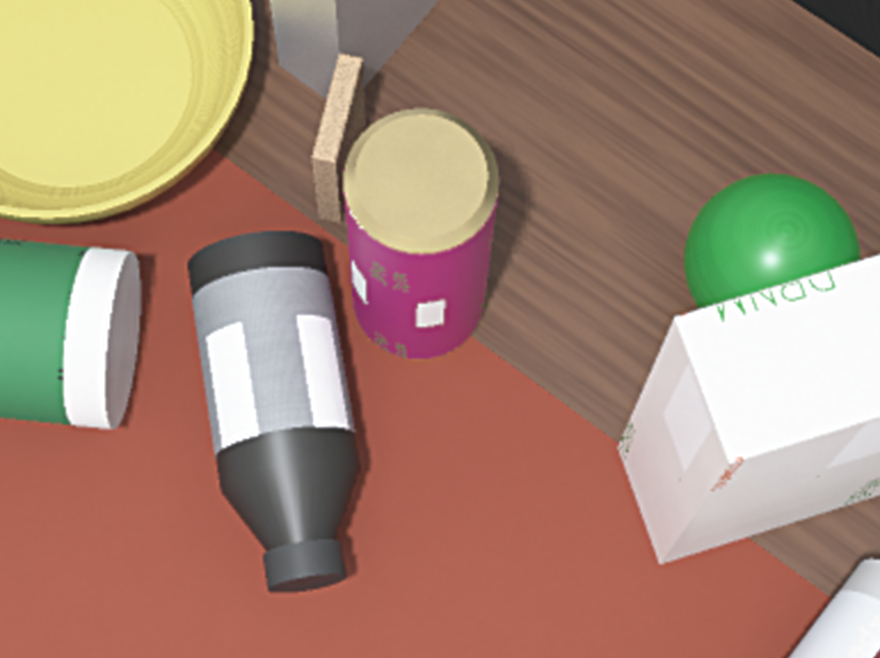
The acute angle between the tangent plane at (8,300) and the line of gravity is 88 deg.
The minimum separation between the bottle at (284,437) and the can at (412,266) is 0.8 centimeters.
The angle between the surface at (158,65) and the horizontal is 0 deg.
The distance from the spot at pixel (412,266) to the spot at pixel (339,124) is 9.4 centimeters.
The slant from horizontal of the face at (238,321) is 21 deg.
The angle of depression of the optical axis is 73 deg.
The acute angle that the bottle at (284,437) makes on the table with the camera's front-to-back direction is 14 deg.
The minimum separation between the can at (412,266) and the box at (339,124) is 1.9 centimeters.
